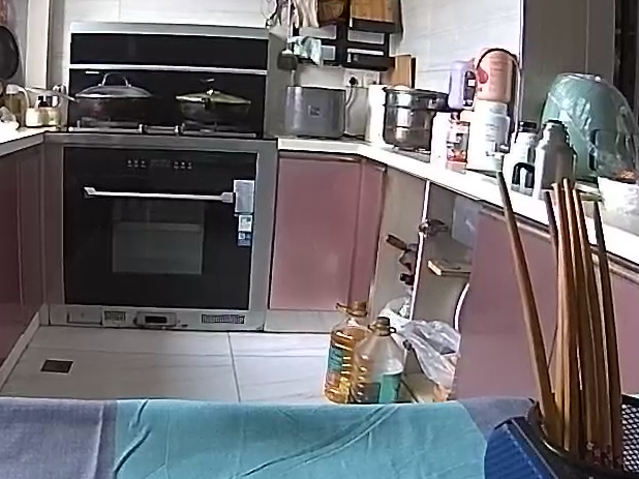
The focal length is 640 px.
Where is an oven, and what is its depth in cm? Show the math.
Pixel: (168, 220)
Edges: (62, 227), (270, 234)
Apparent size = sqrt((270 - 62)^2 + (234 - 227)^2) = 208 px
Actual size ≈ 81.7 cm
Distance = focal length * actual size / apparent size = 640 * 81.7 / 208 = 251.4 cm
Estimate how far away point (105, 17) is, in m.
2.794
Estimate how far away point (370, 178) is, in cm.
238.5
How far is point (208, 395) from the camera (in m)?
2.036
